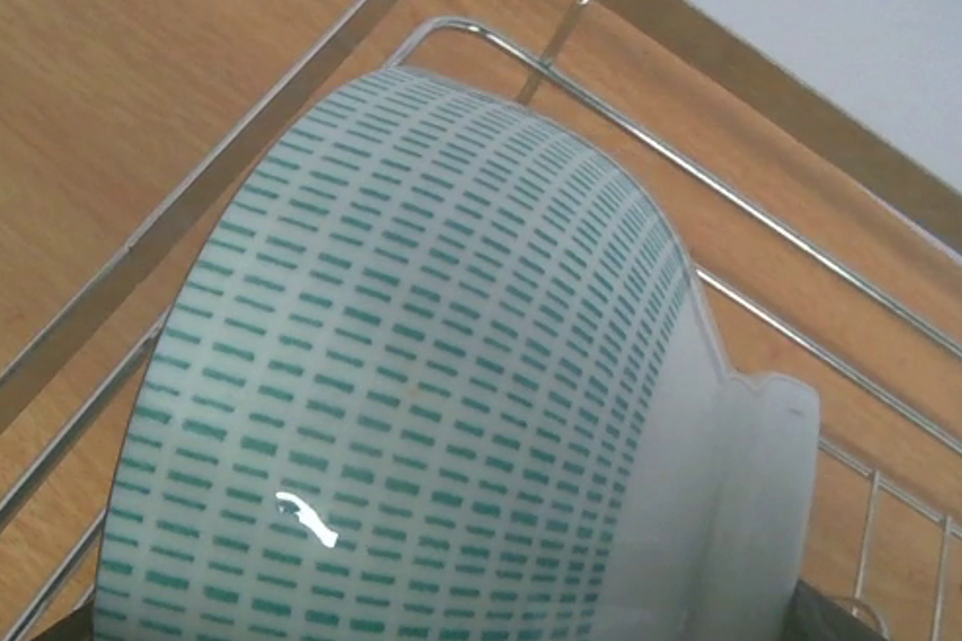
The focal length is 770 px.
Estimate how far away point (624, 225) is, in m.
0.08
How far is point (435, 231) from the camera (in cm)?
7.2
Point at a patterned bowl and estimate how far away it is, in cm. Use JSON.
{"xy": [417, 462], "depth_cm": 6.5}
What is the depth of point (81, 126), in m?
0.24
